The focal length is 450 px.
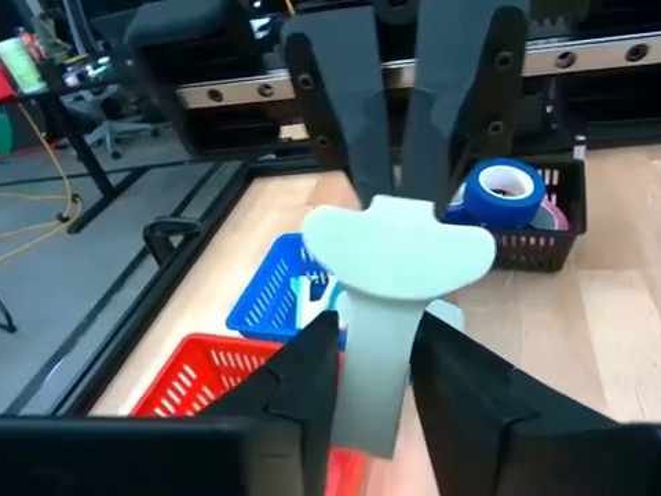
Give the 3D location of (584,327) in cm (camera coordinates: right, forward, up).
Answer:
(18.5, 32.2, -5.8)

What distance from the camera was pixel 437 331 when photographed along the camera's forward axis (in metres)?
0.090

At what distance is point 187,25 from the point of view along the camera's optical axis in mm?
147

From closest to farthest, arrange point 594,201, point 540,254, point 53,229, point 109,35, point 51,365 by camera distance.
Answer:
point 540,254
point 594,201
point 51,365
point 109,35
point 53,229

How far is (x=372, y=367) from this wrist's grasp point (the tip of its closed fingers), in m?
0.017

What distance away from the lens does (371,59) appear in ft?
0.439

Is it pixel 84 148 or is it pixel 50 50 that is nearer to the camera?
pixel 50 50

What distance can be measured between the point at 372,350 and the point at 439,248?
2.5cm

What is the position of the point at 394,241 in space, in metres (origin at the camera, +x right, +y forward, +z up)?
(0.013, 0.093, 0.001)

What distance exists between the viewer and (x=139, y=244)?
90.00 inches

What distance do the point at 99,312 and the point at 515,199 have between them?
1.935 m

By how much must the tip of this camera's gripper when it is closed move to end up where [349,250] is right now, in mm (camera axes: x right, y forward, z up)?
(-6, -16, 20)

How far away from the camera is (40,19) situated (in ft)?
10.083

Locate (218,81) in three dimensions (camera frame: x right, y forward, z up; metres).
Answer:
(-0.042, 0.165, 0.061)

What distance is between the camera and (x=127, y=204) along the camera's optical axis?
2716mm

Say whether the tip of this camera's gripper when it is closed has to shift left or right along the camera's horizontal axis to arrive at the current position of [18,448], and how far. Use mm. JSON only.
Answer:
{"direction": "left", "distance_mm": 35}

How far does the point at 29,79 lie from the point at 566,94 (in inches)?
99.71

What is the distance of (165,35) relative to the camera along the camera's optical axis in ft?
0.497

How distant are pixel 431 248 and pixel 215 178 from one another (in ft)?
9.026

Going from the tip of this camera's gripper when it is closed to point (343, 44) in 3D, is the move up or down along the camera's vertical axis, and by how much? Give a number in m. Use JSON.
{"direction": "up", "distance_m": 0.082}

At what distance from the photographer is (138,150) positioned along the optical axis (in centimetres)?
346.3

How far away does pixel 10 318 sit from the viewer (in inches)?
77.85

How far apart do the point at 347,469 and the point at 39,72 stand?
8.069 feet

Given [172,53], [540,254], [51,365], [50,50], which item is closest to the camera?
[172,53]

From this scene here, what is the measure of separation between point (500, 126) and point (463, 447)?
0.295 ft

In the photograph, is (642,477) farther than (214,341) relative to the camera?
No

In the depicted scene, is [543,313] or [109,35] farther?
[109,35]
